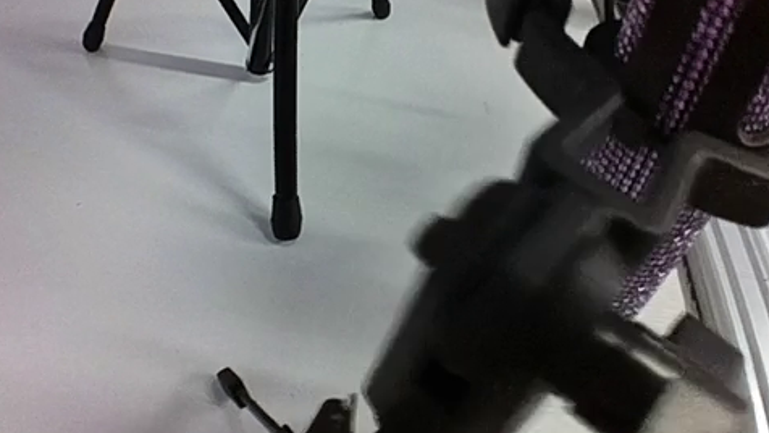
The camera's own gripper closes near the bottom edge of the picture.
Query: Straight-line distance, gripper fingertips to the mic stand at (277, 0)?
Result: 24.0 cm.
